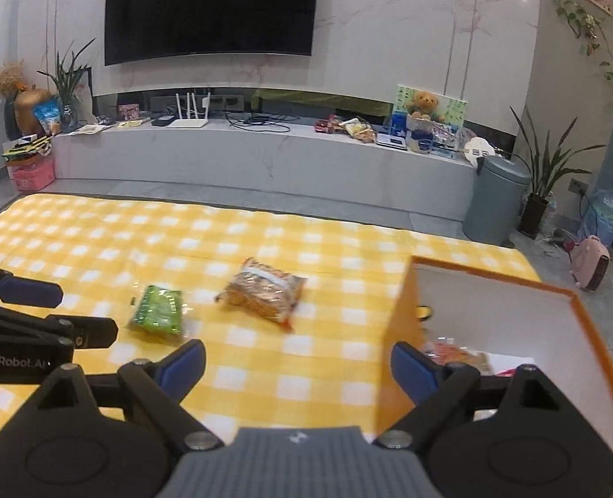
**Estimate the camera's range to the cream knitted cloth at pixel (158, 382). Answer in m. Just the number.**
not in view

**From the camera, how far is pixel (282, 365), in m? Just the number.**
0.32

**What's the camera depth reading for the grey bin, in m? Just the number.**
1.29

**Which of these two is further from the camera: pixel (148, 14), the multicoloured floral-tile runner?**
no multicoloured floral-tile runner in view

